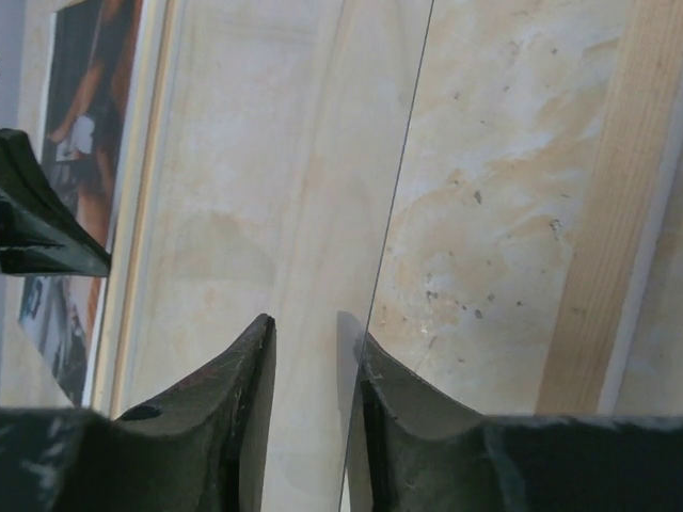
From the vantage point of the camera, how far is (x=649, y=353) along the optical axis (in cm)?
13.4

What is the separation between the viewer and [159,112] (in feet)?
1.15

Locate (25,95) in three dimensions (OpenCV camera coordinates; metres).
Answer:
(-0.474, -0.240, 0.662)

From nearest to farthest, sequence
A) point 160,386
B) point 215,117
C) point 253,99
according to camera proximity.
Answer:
point 253,99 → point 215,117 → point 160,386

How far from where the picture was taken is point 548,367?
0.494 ft

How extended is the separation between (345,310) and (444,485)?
0.543 ft

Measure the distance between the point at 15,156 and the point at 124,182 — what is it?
8.1 cm

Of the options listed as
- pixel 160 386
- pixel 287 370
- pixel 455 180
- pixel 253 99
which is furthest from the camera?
pixel 160 386

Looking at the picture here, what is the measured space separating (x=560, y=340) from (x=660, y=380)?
27mm

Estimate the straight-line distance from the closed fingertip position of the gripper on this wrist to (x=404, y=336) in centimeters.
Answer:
5.6

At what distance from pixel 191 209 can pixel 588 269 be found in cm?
24.6

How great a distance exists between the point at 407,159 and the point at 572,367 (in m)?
0.10

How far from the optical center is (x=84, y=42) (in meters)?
0.47

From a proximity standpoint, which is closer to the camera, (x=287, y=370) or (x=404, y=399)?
(x=404, y=399)

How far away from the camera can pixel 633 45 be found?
0.14 m

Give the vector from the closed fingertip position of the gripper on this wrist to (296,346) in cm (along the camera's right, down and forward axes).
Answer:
(-1.2, 2.4, 8.3)

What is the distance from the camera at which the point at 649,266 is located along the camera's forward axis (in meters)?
0.14

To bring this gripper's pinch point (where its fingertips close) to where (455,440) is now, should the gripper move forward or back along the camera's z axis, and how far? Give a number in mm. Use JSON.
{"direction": "back", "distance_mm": 107}

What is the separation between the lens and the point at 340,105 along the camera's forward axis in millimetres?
222

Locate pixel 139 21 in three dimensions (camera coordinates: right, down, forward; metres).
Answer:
(-0.170, -0.197, 0.377)

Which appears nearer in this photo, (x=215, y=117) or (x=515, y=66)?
(x=515, y=66)

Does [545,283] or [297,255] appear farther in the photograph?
[297,255]

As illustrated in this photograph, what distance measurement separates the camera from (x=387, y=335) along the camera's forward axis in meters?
0.20

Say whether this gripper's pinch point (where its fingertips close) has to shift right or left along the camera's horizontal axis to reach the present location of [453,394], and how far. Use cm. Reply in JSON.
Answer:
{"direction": "right", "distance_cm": 5.3}

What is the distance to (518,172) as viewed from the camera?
162mm

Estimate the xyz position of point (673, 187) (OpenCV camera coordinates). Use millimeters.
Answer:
(92, -19, 132)

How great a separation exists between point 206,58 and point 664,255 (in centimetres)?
28.6
